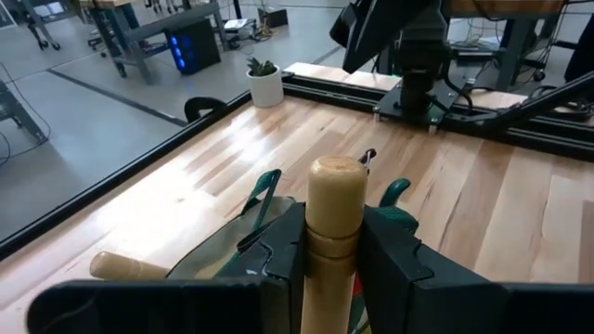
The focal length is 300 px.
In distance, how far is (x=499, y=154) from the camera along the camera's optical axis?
475 millimetres

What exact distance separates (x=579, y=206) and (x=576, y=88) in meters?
0.16

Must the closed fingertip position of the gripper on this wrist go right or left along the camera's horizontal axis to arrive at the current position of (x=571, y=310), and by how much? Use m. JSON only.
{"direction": "right", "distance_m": 0.022}

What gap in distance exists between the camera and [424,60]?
48.5 centimetres

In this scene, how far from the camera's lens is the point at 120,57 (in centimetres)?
354.6

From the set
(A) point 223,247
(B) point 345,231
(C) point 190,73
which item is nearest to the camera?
(B) point 345,231

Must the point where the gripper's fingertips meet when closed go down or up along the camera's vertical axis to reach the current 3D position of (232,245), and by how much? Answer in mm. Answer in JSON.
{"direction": "down", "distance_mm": 39}

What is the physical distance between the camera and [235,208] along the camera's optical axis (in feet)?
1.49

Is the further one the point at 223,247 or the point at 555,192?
the point at 555,192

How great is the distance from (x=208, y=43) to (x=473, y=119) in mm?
3515

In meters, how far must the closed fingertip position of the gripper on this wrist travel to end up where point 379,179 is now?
0.37

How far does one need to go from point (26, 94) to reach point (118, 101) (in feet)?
4.73

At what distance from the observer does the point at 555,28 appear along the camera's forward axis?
2.25 m

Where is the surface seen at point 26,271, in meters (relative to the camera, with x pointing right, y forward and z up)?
(-0.370, 0.404, -0.139)

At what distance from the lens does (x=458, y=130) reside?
52.5 cm

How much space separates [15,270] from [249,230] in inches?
15.75

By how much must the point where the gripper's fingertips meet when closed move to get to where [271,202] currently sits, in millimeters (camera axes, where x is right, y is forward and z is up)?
(-32, 135, -8)

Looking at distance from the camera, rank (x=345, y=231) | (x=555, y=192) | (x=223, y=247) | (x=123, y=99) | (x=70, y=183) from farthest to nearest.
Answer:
1. (x=123, y=99)
2. (x=70, y=183)
3. (x=555, y=192)
4. (x=223, y=247)
5. (x=345, y=231)

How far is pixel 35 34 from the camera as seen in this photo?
430.9 centimetres

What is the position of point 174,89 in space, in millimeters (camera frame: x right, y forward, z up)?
(-1309, 3136, 838)

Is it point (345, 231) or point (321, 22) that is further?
point (321, 22)

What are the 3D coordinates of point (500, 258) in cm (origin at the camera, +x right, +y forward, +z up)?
(23.0, 33.9, -10.1)

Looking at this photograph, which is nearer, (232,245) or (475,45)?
(232,245)

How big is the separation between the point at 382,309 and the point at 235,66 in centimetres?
364.5

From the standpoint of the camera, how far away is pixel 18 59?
417.8 cm

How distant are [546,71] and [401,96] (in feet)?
8.06

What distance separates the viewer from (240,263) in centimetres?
6.5
